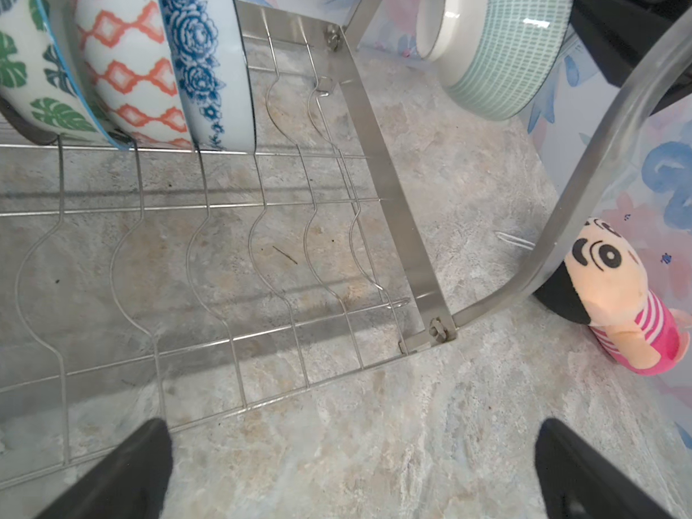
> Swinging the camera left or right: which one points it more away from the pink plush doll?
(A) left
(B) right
(A)
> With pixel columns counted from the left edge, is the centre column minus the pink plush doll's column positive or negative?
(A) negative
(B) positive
(A)
